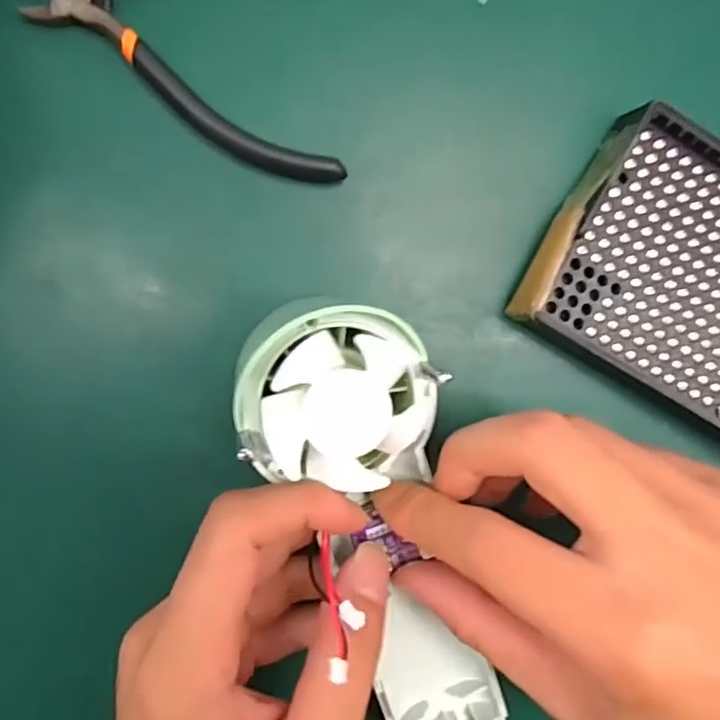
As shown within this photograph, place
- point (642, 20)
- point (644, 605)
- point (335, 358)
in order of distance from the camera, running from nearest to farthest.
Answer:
point (644, 605) < point (335, 358) < point (642, 20)

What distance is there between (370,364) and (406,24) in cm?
15.9

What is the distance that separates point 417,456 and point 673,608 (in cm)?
8.6

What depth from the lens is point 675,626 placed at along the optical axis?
14.8cm

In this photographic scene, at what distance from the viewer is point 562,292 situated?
0.749 feet

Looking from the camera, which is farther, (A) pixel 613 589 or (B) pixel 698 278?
(B) pixel 698 278

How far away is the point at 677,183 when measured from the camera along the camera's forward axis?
231 millimetres

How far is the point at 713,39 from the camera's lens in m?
0.247

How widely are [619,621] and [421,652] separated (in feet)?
0.381

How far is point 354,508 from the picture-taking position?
0.195 metres

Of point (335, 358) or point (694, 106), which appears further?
point (694, 106)

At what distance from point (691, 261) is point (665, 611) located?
138 millimetres

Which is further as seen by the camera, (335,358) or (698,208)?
(698,208)

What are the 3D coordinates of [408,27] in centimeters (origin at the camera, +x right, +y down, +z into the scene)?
(2.0, -13.9, 25.8)

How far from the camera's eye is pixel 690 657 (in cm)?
14.6

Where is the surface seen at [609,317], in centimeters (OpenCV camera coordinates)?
(9.3, -1.6, 23.2)

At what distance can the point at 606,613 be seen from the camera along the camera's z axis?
153 millimetres

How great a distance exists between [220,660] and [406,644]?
0.336ft

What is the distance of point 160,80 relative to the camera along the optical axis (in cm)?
21.1

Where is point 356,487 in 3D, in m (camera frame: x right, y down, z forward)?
(-0.001, 0.038, 0.189)

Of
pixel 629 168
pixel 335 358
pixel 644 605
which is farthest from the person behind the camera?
pixel 629 168

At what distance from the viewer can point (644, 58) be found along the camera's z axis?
256 mm

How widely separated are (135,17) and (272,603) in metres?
0.210
